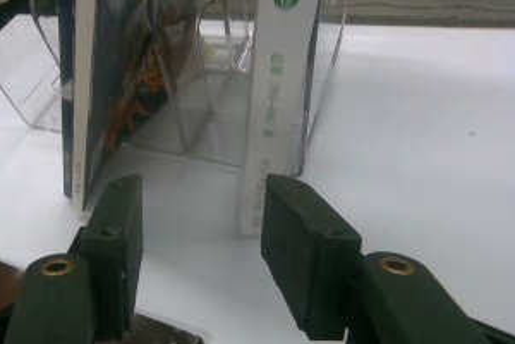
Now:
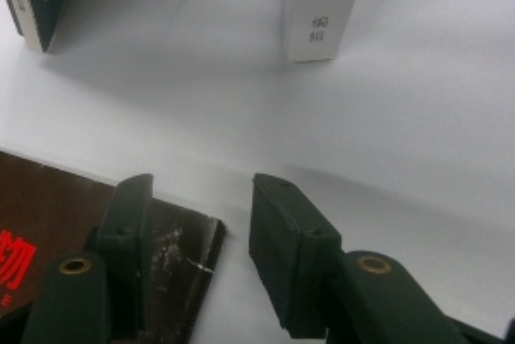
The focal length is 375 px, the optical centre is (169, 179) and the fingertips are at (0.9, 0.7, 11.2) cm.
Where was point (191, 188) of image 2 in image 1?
[181, 313]
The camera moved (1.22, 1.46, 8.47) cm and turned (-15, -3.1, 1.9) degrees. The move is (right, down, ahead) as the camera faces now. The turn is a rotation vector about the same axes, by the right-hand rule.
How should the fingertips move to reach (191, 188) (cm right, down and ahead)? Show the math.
In image 1: (181, 313)
Lens distortion: small
With the camera's turn undone = (181, 313) rotated by (15, 3.1, -1.9) degrees = (203, 209)
Parallax in y = 209 - 188 = 21 px
Pixels from centre = 209 - 179 = 30 px
Depth = (focal length * move down - pixels from centre * move ahead) / parallax = (375 * 1.46 - 30 * 8.47) / 21 = (547.5 - 254.1) / 21 = 293.4 / 21 = 14.0 cm
Right of the camera = (x - centre x) * depth / focal length = (191 - 169) * 14.0 / 375 = 0.8 cm
Down from the camera = (y - centre y) * depth / focal length = (188 - 179) * 14.0 / 375 = 0.3 cm
Offset = (right, down, depth) - fingertips = (0.8, 0.3, 14.0) - (0.9, 0.7, 11.2) = (-0.1, -0.4, 2.8) cm
Between the fingers? no
